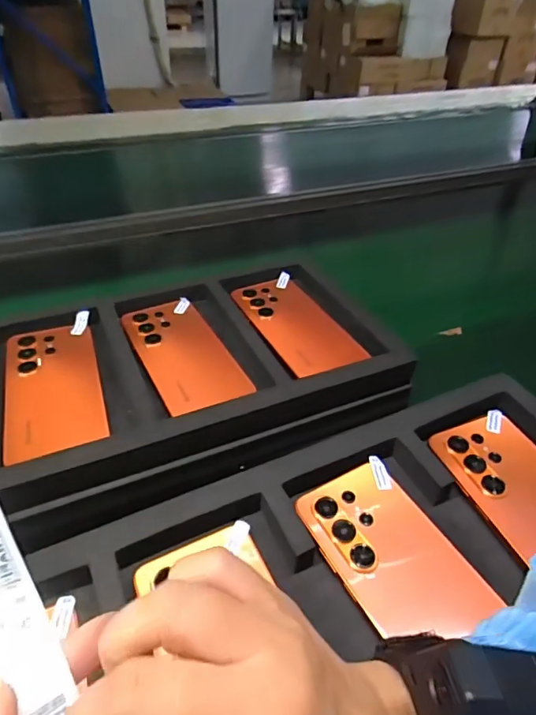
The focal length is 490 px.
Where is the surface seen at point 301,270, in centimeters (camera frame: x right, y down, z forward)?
(3.9, -10.1, 56.7)

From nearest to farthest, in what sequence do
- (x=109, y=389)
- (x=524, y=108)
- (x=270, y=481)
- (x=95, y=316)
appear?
(x=270, y=481) → (x=109, y=389) → (x=95, y=316) → (x=524, y=108)

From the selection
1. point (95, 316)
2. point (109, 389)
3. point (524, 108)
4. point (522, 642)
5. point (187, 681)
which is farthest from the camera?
point (524, 108)

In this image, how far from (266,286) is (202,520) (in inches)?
11.67

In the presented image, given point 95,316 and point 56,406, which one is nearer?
point 56,406

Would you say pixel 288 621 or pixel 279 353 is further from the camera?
pixel 279 353

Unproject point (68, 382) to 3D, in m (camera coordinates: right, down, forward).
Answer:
(-0.176, 0.022, 0.430)

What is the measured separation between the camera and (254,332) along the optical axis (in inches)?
18.74

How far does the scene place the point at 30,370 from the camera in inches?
17.17

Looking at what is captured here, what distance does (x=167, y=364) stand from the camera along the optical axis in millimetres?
451

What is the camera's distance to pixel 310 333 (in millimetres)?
496

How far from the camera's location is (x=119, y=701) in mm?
127

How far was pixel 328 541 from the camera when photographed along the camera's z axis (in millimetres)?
323

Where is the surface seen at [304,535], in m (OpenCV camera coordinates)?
(0.024, 0.115, 0.316)

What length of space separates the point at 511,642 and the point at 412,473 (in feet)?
0.567

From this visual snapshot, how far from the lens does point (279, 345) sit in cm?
47.6

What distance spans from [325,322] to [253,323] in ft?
0.249

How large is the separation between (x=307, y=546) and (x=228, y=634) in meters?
0.171

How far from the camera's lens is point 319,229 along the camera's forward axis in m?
1.662

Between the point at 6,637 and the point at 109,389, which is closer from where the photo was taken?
the point at 6,637

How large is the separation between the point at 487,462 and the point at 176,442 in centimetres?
23.8

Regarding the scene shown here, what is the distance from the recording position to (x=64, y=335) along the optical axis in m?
0.479

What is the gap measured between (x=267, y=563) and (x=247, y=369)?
179 mm
